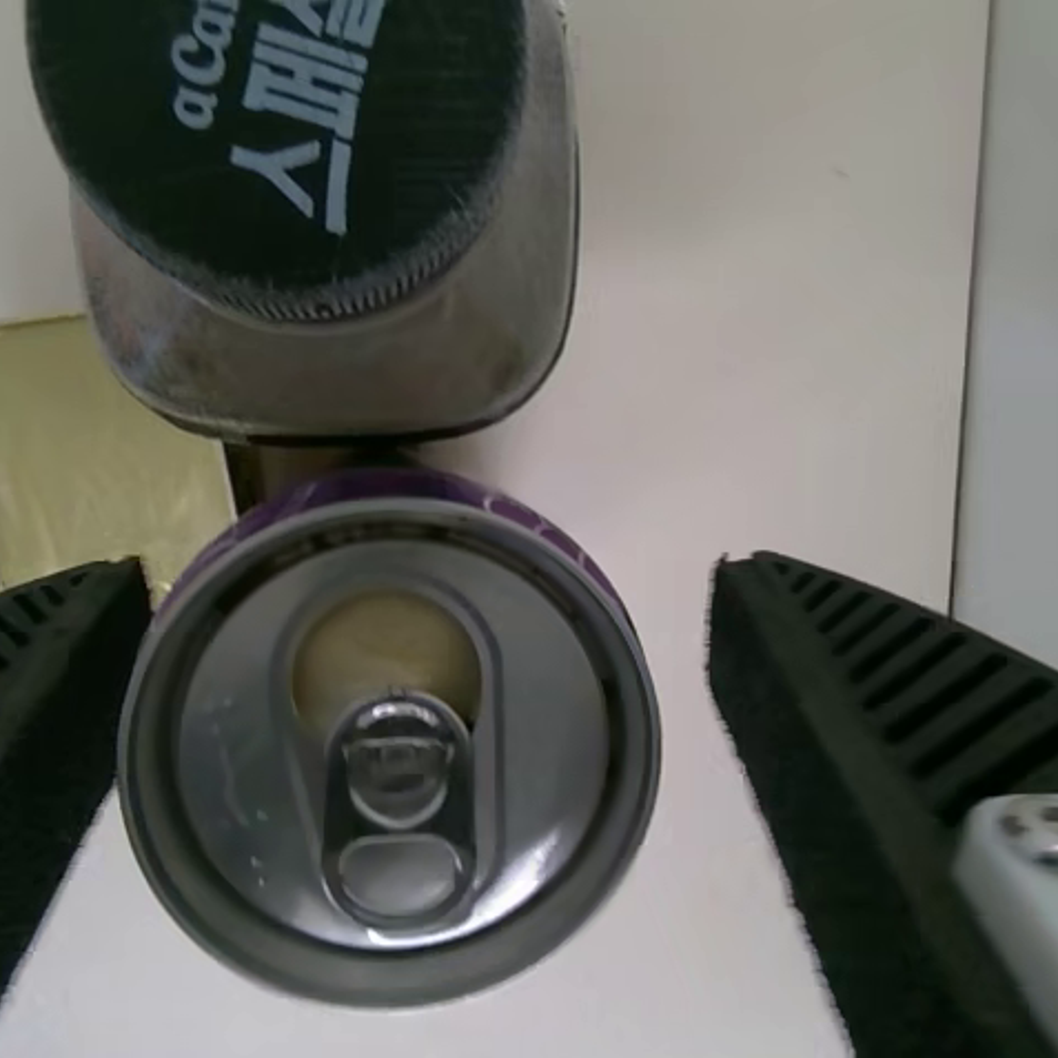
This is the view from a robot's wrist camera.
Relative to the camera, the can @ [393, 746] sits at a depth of 8.9 cm.
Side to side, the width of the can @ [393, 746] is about 5.6 cm.
